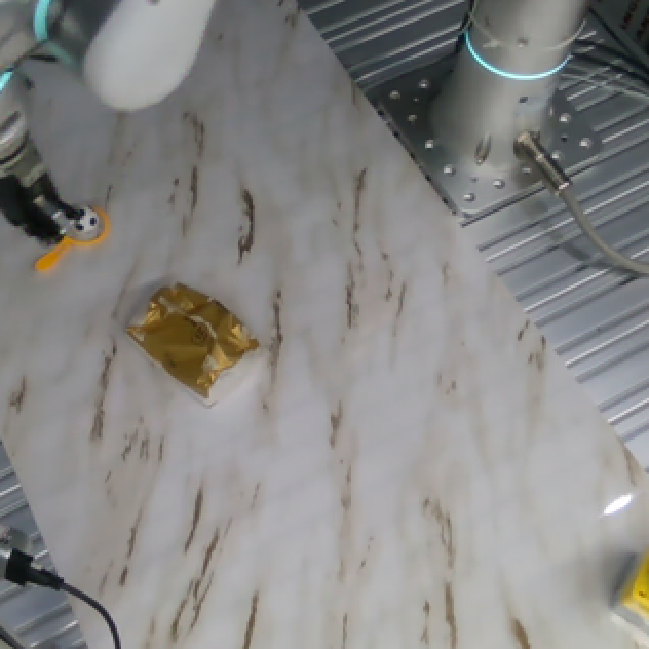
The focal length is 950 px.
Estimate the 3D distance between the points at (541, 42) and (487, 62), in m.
0.071
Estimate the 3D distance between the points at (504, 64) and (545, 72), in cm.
5.1
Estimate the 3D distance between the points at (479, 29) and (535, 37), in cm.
6.8
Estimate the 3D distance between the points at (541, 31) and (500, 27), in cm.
4.5
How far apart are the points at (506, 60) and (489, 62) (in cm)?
2.3
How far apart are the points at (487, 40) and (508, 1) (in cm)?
6.5
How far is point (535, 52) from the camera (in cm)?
104.9
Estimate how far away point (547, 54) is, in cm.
105.5
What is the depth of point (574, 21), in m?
1.024
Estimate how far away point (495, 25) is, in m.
1.040
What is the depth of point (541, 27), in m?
1.016
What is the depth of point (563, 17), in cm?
100.7
